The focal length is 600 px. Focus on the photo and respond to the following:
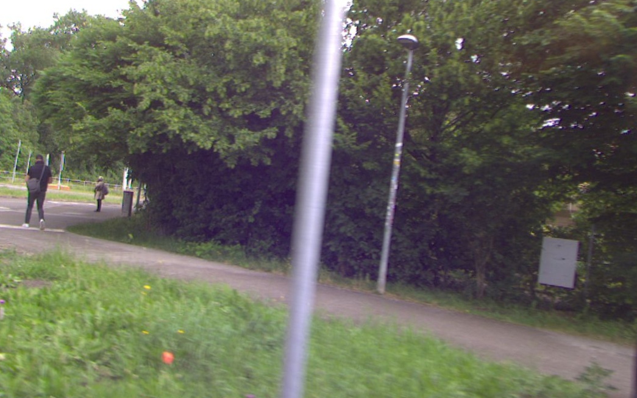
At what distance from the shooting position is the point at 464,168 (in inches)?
401

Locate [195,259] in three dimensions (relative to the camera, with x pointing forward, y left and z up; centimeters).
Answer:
(1151, 239, -113)

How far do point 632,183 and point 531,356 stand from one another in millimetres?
5048

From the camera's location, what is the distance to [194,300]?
6531 mm

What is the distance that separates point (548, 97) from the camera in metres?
9.69

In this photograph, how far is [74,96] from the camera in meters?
13.3

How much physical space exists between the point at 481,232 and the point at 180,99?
5.89m

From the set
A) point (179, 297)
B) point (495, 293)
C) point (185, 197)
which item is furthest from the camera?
point (185, 197)

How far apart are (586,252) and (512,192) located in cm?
217

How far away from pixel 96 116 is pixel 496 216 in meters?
8.71

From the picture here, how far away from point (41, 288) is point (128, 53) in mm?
8133

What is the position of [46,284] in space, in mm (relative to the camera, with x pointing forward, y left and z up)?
(6879, 3214, -972)

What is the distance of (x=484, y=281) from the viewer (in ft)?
36.8

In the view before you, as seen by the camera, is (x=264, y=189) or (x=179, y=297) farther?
(x=264, y=189)

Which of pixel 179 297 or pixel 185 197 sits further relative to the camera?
pixel 185 197

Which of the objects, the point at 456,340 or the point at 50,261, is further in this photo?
the point at 50,261

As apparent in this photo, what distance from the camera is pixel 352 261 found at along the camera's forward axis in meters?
11.7

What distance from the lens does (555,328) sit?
8.84 meters

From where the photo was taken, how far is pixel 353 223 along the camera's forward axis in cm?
1129

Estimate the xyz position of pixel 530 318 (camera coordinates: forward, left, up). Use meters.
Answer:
(9.55, -3.28, -1.79)

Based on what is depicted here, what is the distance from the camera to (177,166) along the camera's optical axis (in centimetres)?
1276

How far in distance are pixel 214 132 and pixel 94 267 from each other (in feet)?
12.7

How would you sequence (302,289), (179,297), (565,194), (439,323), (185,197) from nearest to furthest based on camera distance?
(179,297), (439,323), (302,289), (565,194), (185,197)
